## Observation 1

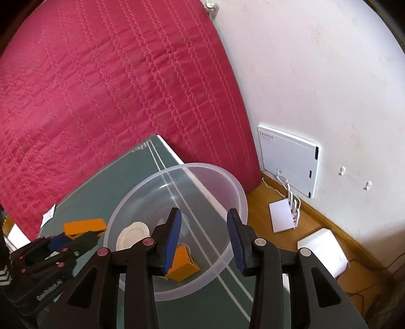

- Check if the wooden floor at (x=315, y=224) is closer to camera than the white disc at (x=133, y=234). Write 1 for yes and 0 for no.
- 0
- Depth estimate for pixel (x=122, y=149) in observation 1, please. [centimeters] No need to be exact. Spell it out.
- Sixty-three centimetres
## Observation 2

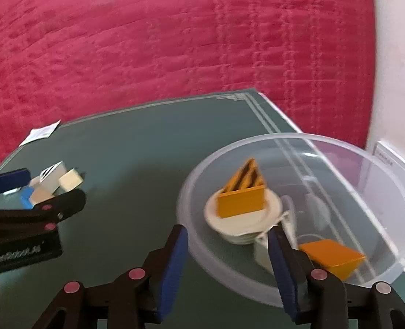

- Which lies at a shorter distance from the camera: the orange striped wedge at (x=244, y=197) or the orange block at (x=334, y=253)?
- The orange block
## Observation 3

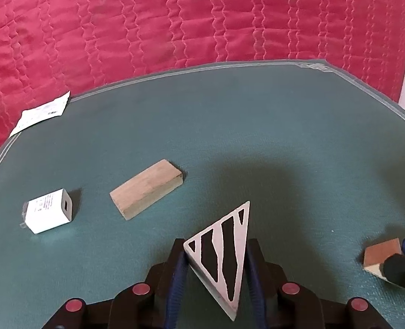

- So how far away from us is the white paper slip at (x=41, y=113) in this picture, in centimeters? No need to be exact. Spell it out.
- Forty-one centimetres
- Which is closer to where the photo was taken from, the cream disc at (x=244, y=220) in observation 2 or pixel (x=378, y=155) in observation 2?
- The cream disc at (x=244, y=220) in observation 2
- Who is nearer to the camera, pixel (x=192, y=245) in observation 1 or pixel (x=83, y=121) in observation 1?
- Pixel (x=192, y=245) in observation 1
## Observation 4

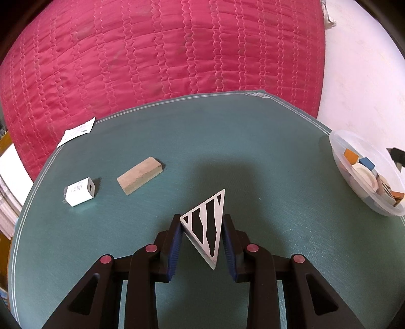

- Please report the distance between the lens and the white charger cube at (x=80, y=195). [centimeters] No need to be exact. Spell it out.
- Sixteen centimetres
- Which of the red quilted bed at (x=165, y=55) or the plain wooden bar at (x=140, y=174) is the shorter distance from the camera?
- The plain wooden bar
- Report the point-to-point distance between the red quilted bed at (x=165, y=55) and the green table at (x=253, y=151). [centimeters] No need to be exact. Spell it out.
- Forty-six centimetres
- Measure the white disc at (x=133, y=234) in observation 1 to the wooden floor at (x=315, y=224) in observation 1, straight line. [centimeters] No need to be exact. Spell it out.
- Ninety-five centimetres
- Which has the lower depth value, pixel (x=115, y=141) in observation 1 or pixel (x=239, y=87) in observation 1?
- Pixel (x=115, y=141) in observation 1
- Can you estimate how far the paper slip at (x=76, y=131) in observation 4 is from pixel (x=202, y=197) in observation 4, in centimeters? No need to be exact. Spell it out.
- Forty-nine centimetres
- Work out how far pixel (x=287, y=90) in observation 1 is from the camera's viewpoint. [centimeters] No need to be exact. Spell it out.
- Fifty-two centimetres
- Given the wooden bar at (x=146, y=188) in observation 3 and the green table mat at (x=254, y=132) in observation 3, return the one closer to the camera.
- The wooden bar
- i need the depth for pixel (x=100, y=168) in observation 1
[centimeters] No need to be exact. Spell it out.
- Fifty-eight centimetres
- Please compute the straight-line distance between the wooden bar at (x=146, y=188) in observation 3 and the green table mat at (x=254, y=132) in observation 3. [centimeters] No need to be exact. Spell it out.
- Fourteen centimetres
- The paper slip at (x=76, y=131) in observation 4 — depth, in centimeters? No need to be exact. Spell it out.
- Thirty-seven centimetres
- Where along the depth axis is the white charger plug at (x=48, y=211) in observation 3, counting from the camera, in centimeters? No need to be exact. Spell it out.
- Seventeen centimetres
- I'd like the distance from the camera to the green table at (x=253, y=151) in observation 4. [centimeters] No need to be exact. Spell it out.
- Twenty-three centimetres
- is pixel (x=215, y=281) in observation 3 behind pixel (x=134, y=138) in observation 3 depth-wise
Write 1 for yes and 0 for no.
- 0
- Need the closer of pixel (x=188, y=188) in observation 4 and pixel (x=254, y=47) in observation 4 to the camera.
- Pixel (x=188, y=188) in observation 4
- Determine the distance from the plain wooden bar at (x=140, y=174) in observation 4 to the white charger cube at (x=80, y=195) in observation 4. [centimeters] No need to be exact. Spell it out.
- Ten centimetres
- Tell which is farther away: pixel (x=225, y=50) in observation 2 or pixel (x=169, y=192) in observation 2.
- Pixel (x=225, y=50) in observation 2
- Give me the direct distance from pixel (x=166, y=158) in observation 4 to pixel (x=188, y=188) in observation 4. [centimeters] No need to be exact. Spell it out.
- Seven centimetres
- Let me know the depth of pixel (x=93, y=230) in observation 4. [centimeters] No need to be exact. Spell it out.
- Fifteen centimetres
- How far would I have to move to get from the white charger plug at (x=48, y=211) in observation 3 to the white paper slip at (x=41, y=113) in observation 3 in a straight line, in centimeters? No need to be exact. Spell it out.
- Thirty-six centimetres
